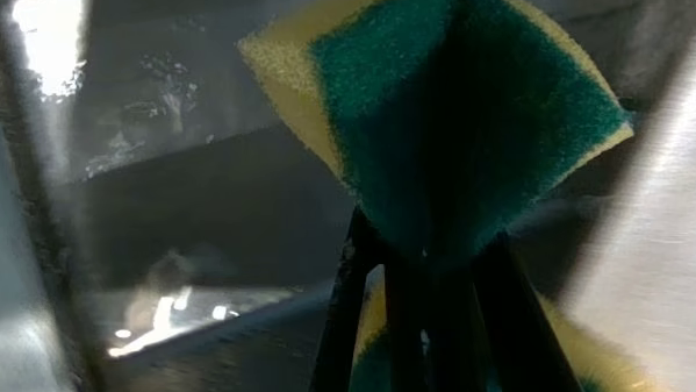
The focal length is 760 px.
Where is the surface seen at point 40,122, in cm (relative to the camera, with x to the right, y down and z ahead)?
(-13.9, -3.3, 34.3)

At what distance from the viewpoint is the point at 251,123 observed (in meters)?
0.394

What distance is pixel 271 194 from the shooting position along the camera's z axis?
1.337 feet

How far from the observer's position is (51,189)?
1.149ft

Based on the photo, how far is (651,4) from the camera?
512 mm

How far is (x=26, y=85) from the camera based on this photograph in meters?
0.337

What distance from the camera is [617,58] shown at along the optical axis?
504 mm

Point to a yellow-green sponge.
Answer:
[442,98]

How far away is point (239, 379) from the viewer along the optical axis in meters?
0.384

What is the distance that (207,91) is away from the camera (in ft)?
1.247

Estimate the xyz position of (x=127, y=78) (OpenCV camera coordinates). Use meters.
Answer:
(-0.104, -0.055, 0.360)
